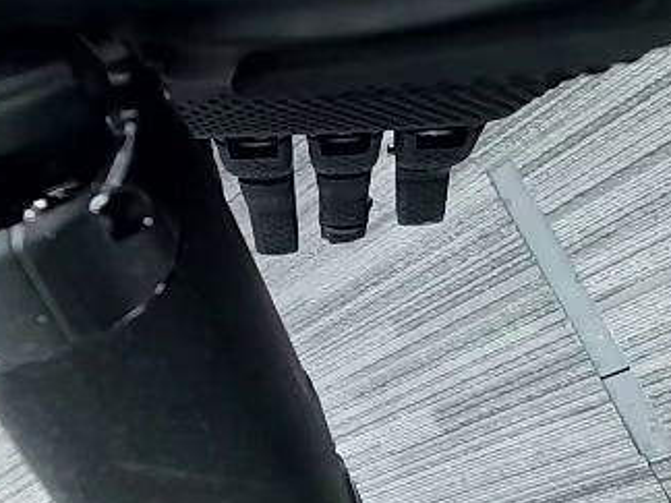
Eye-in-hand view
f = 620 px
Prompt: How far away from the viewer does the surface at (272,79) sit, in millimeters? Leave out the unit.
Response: 64

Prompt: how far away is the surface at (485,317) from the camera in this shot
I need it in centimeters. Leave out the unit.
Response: 66.0

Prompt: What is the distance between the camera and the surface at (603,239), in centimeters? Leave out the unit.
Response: 60.6

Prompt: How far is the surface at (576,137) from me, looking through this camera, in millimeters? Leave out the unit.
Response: 626

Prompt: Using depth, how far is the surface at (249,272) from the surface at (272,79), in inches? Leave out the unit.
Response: 0.8

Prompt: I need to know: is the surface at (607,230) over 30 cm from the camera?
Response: yep

